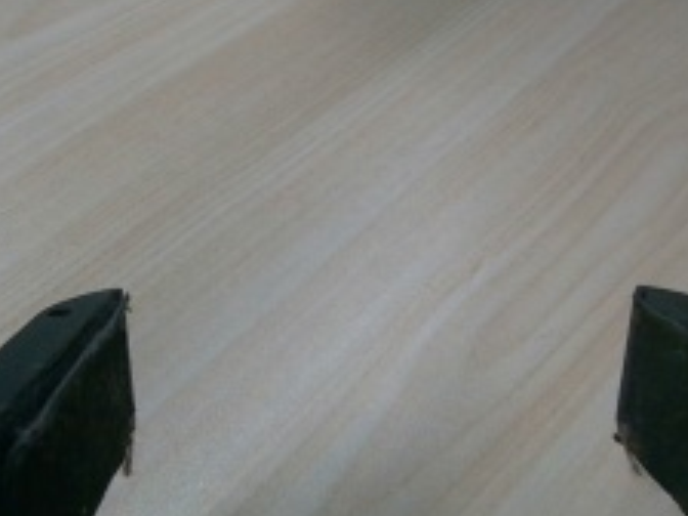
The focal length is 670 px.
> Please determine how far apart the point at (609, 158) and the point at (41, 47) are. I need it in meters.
~0.17 m
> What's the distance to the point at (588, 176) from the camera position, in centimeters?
~19 cm
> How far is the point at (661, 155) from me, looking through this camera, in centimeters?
~19 cm
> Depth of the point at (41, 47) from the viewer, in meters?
~0.21 m
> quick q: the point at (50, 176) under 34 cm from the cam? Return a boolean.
true
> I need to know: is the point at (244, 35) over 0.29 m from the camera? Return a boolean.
false
